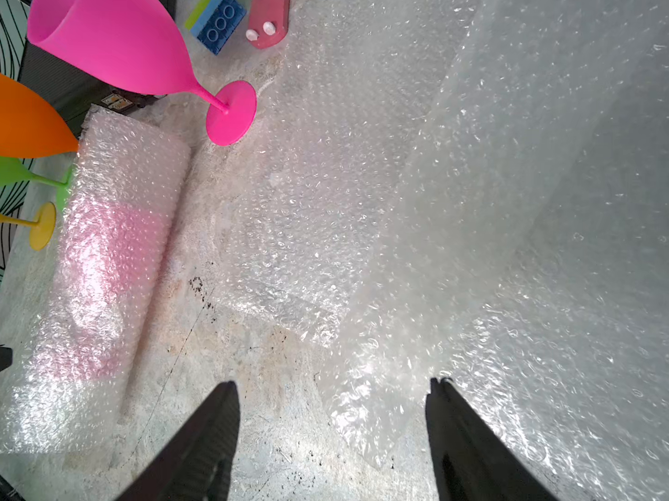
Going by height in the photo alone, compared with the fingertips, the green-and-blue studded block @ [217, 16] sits higher.
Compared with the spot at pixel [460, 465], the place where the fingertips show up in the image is higher.
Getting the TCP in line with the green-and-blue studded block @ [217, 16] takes 13 cm to the left and 13 cm up.
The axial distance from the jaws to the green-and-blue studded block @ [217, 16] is 37 cm.
